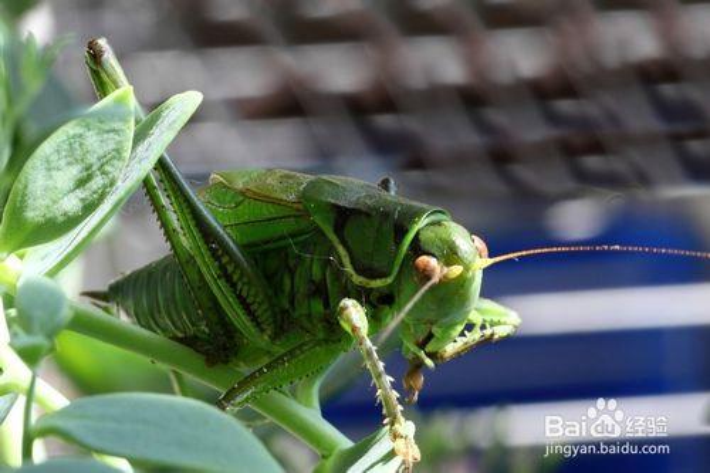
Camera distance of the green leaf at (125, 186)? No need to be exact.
Roughly 14 cm.

